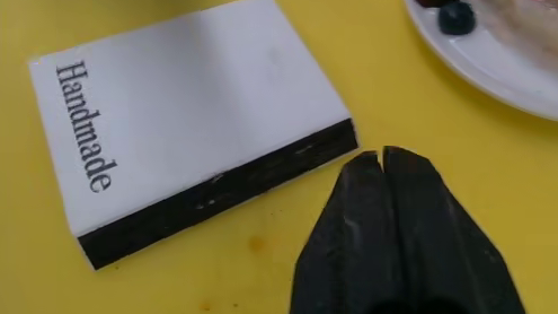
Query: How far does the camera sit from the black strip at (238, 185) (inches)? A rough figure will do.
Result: 5 inches.
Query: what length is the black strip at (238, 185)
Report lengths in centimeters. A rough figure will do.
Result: 8 centimeters.
